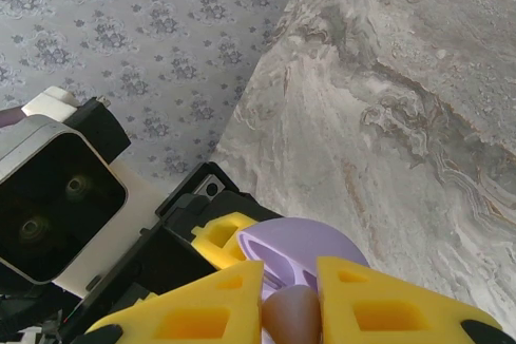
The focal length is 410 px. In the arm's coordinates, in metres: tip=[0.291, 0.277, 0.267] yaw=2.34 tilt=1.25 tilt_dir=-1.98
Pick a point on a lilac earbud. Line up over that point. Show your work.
Lilac earbud: at (293, 324)
Spot straight below the gripper: (290, 277)
Gap right in the image ~ 0.003 m
Gap up in the image ~ -0.010 m
Image right, in the arm's axes = (cos(yaw), sin(yaw)) = (cos(2.34), sin(2.34)) = (-0.696, 0.718)
Image up, in the arm's axes = (-sin(yaw), cos(yaw)) = (-0.718, -0.696)
Move = gap right * image right + gap up * image up = 0.003 * (-0.696, 0.718) + (-0.010) * (-0.718, -0.696) = (0.005, 0.009) m
Goal = tip + move = (0.291, 0.277) + (0.005, 0.009) = (0.296, 0.286) m
Distance to move = sqrt(0.005**2 + 0.009**2) = 0.010 m
Already lined up (within 0.02 m)? 0.010 < 0.02, so yes
